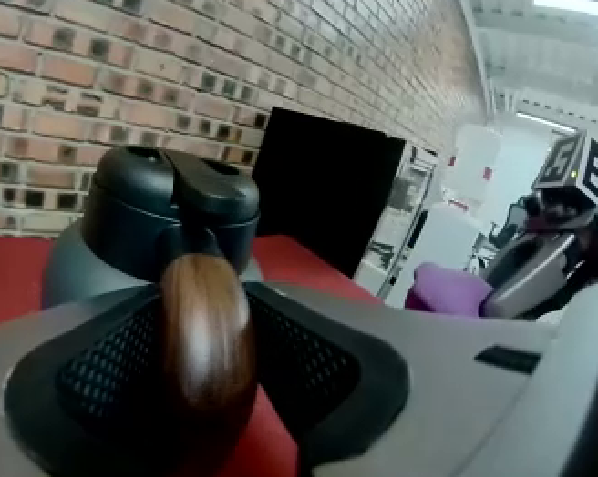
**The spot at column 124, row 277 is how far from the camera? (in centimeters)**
10.7

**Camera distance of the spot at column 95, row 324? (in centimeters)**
7.0

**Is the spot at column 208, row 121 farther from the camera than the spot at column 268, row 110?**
no

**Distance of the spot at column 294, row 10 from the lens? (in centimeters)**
64.8

